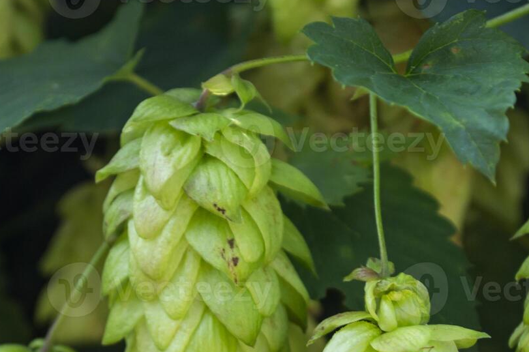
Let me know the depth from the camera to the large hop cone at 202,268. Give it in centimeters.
21.2
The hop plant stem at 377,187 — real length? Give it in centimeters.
2.8
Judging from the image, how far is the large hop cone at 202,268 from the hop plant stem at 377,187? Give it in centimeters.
3.0
